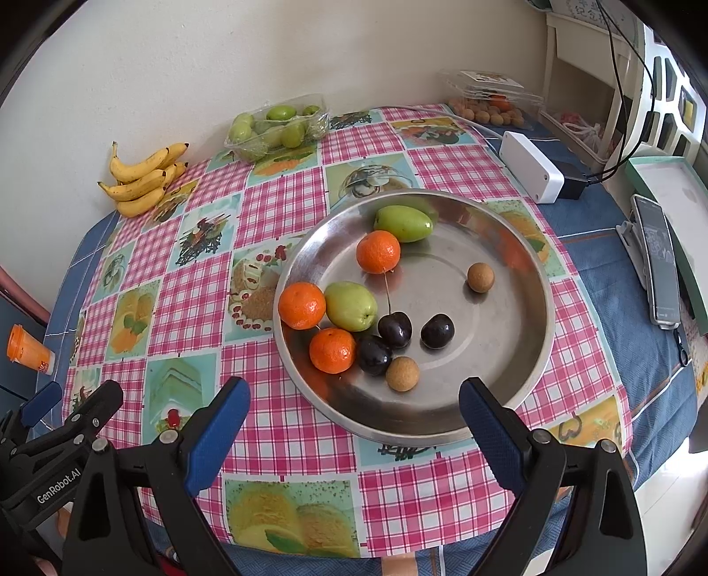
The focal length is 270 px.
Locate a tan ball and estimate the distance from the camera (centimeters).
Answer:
(402, 373), 19.2 centimeters

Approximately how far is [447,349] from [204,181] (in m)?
0.50

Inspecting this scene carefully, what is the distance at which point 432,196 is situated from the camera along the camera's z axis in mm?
253

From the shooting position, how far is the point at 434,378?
205 millimetres

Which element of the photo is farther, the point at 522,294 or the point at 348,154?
the point at 348,154

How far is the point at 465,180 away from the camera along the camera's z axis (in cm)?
30.4

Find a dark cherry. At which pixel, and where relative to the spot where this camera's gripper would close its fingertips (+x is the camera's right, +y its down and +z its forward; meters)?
[374,355], offset (0.014, 0.000, 0.068)

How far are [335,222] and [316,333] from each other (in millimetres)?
117

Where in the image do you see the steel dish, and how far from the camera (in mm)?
(526, 355), 178 mm

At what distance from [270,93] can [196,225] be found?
309 mm

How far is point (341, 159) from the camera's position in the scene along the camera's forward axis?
0.36 m

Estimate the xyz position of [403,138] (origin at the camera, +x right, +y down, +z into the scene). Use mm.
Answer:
(79, -261, 363)

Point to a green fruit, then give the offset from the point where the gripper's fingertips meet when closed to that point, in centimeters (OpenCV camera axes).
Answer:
[350,306], offset (-0.3, -3.5, 7.8)

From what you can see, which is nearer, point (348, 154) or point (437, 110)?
point (348, 154)

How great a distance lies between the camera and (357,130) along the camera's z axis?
1.335 feet

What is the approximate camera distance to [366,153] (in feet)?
1.17

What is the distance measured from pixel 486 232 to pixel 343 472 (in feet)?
0.81

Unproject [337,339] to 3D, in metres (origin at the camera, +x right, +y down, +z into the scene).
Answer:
(-0.012, 0.026, 0.203)

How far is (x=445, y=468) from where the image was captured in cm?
16.7

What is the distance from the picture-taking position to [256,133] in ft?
1.27

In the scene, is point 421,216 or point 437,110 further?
point 437,110
